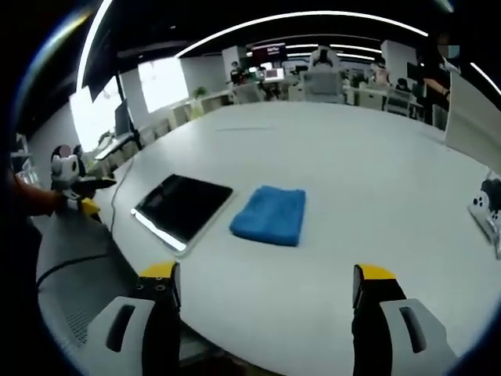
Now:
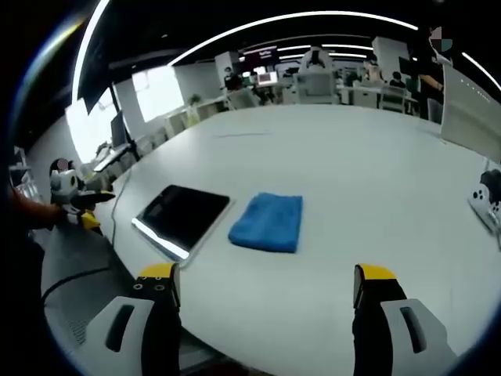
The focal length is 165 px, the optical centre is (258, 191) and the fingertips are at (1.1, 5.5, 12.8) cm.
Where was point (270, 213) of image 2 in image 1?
[273, 207]
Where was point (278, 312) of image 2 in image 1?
[277, 307]
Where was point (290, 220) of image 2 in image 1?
[293, 214]
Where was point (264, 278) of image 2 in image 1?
[265, 271]
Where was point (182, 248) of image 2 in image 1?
[179, 241]
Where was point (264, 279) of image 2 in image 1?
[264, 272]
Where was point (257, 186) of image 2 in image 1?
[260, 180]
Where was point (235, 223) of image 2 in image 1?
[237, 214]
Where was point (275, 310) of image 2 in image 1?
[275, 304]
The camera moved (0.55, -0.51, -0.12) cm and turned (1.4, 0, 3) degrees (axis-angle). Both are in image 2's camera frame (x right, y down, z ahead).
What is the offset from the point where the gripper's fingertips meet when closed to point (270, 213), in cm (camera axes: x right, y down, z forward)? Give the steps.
Match in image 1: (273, 207)
Lens distortion: small
With the camera's turn undone = (273, 207) rotated by (-1.4, 0, -3) degrees = (274, 210)
Disparity in x = 274 − 270 = 4 px, too small to triangulate
Depth ≈ 24.6 cm
Right of the camera = (x − centre x) × depth ÷ focal length = (270 − 258) × 24.6 ÷ 165 = 1.8 cm
Down from the camera = (y − centre y) × depth ÷ focal length = (213 − 191) × 24.6 ÷ 165 = 3.3 cm
Offset = (right, down, depth) − fingertips = (1.8, 3.3, 24.6) − (1.1, 5.5, 12.8) = (0.7, -2.2, 11.8) cm
Is that point where the fingertips would close? no
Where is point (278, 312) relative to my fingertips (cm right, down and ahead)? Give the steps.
Match in image 1: (277, 307)
Lens distortion: too large to triangulate
Depth ≈ 14.5 cm
Right of the camera ≈ 2.2 cm
Down from the camera ≈ 13.3 cm
Offset = (right, down, depth) − fingertips = (2.2, 13.3, 14.5) − (1.1, 5.5, 12.8) = (1.1, 7.8, 1.7) cm
Is that point where the fingertips would close? no
